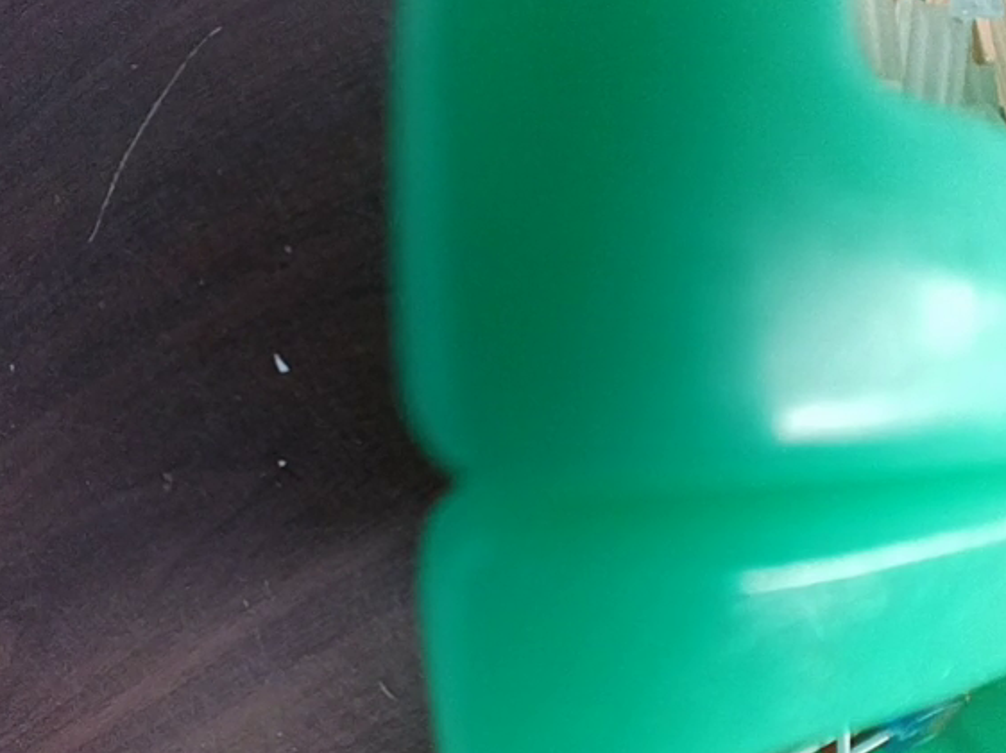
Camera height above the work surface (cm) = 12.7
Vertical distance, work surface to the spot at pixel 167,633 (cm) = 0.0
